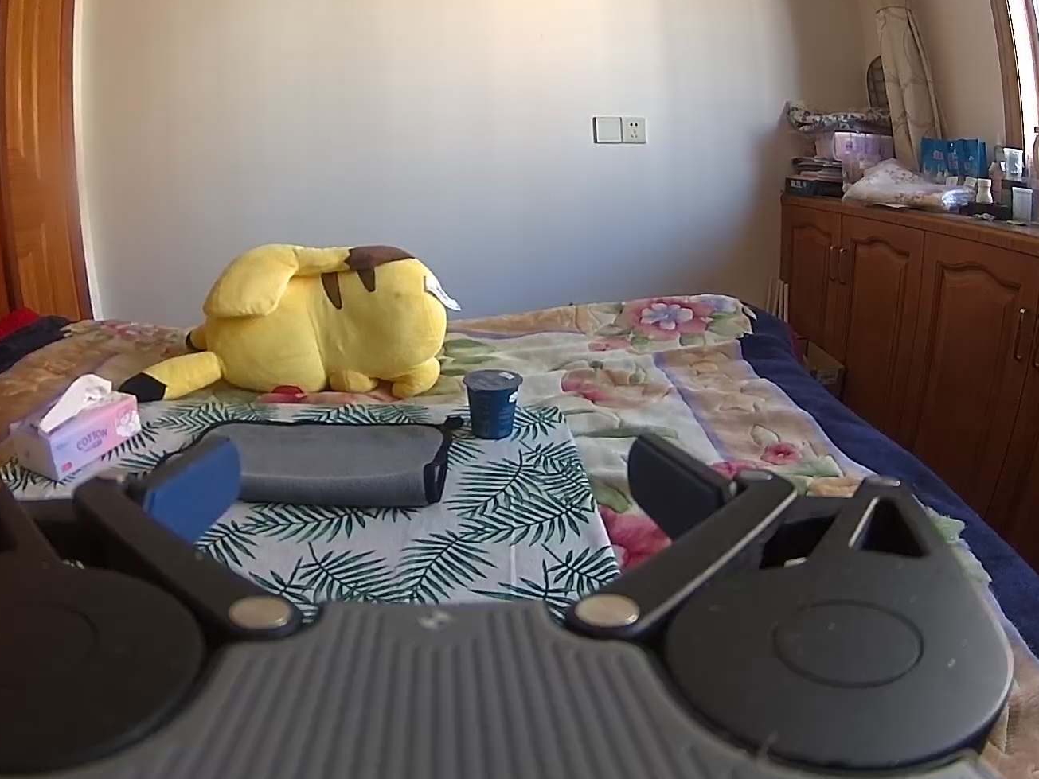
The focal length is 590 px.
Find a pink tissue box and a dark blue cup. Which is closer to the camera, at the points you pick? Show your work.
Pink tissue box: at (56, 453), depth ≈ 54.0 cm
Dark blue cup: at (494, 388), depth ≈ 65.8 cm
Compare the depths: 54.0 < 65.8
Answer: pink tissue box
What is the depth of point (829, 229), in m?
1.452
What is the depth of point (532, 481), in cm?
57.4
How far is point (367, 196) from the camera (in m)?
1.891
